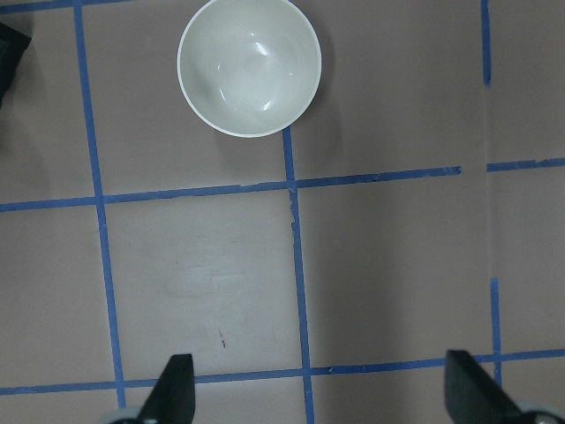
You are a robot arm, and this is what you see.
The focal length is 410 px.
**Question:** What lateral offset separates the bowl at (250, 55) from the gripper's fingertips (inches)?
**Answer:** left by 2.1

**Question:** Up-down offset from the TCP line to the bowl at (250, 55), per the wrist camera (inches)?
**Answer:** up by 8.3

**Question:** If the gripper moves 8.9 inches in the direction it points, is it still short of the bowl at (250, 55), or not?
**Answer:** Yes.

